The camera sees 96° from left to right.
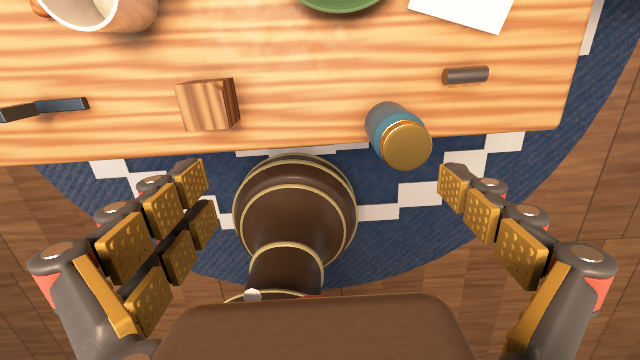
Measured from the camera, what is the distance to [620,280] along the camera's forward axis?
154.1 centimetres

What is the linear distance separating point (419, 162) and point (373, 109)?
0.120 metres

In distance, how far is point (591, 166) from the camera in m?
1.266

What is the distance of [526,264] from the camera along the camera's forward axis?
9.7cm

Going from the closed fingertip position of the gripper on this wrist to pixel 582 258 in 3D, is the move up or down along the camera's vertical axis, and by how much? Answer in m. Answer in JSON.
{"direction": "down", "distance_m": 0.020}

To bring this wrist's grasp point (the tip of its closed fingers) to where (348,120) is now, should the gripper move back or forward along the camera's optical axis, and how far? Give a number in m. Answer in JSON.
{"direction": "forward", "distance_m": 0.272}

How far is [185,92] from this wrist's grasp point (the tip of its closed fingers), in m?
0.287

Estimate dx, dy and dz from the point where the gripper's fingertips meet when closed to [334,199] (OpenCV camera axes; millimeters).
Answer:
(54, 72, 942)

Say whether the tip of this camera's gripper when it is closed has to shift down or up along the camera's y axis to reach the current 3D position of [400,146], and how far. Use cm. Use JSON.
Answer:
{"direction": "up", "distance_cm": 4.2}

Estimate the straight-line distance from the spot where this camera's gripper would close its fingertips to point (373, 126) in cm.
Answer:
22.9

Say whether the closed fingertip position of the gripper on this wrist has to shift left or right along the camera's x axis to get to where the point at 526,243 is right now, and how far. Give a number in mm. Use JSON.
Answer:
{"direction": "right", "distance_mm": 68}

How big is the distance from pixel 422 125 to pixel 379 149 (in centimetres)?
5.9

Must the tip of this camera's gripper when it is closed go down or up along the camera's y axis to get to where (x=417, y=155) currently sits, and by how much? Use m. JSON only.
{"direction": "up", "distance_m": 0.032}

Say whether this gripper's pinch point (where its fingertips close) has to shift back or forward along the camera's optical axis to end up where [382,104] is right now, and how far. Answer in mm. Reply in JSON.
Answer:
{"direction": "forward", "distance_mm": 242}

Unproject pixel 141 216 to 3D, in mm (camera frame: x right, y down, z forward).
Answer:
(-67, 14, 108)

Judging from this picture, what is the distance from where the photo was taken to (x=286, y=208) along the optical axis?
3.410 ft

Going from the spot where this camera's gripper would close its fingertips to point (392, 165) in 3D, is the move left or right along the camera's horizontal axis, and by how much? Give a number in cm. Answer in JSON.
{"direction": "right", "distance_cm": 8.4}

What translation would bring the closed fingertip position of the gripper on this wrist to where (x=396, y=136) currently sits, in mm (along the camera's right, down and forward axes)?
(85, -52, 158)

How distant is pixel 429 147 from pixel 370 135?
0.082m

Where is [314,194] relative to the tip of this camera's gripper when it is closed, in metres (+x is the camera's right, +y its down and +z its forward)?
(-0.023, 0.052, 0.913)
